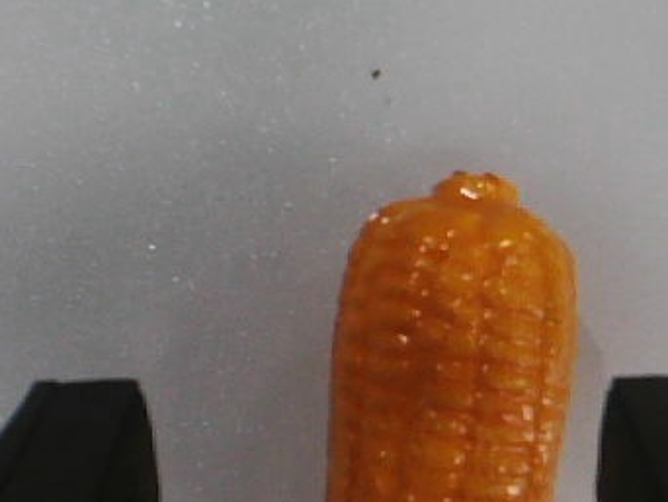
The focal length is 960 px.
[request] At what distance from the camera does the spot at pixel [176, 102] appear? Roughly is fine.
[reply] roughly 22 centimeters
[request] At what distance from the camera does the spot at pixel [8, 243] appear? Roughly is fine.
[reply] roughly 22 centimeters
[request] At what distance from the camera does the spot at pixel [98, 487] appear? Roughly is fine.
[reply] roughly 9 centimeters
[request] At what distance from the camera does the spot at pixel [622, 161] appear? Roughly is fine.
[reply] roughly 21 centimeters
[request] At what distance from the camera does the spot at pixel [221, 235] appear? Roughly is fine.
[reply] roughly 22 centimeters
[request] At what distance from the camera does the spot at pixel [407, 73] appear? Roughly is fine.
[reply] roughly 22 centimeters
